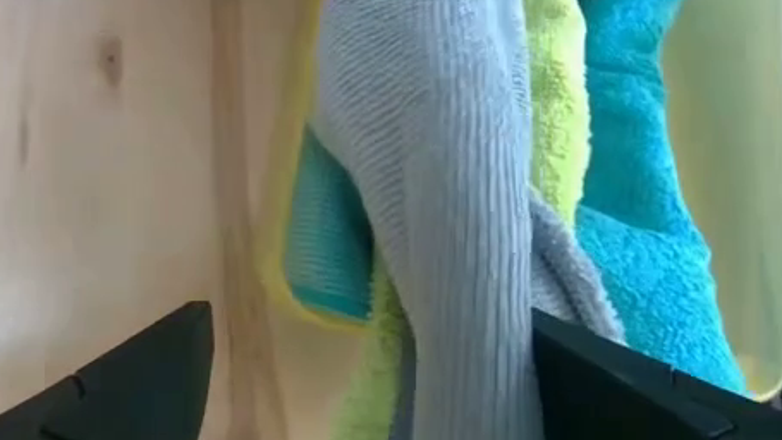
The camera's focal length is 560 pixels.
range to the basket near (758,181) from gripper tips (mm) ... 196
